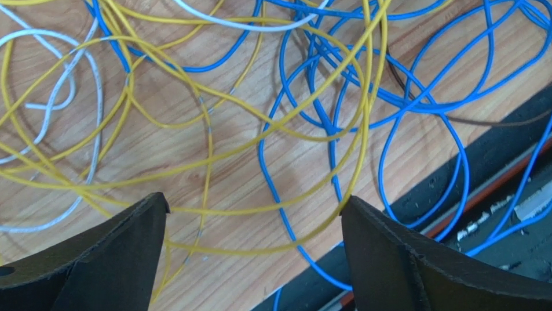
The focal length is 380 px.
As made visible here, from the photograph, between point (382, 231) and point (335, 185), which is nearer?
point (382, 231)

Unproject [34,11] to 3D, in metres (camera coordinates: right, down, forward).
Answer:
(-0.098, -0.058, 0.146)

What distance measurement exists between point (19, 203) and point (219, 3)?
0.124 metres

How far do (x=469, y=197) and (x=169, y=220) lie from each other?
0.164m

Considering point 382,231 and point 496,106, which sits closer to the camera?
point 382,231

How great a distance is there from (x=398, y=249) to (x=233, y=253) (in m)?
0.107

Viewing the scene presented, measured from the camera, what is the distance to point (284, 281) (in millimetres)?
194

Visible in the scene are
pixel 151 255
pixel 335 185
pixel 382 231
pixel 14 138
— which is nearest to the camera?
pixel 382 231

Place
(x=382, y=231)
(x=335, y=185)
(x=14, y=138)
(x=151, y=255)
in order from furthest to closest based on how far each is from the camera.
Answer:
(x=335, y=185)
(x=14, y=138)
(x=151, y=255)
(x=382, y=231)

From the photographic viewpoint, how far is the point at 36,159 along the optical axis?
15.7 centimetres

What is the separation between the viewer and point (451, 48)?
0.189 metres

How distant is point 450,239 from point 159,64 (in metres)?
0.177

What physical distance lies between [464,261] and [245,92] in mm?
114

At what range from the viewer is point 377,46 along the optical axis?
0.181 m

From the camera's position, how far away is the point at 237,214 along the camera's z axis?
0.596 ft

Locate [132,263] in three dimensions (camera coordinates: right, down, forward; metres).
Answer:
(-0.043, 0.032, 0.109)

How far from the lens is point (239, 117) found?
0.173 metres

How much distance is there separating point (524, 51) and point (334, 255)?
0.143 m

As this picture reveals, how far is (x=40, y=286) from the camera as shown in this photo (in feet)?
0.204

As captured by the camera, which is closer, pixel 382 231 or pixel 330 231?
pixel 382 231

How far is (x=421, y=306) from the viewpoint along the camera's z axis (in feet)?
0.267

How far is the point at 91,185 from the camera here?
0.161 metres

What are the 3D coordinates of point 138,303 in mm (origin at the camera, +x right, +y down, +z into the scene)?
(-43, 46, 115)
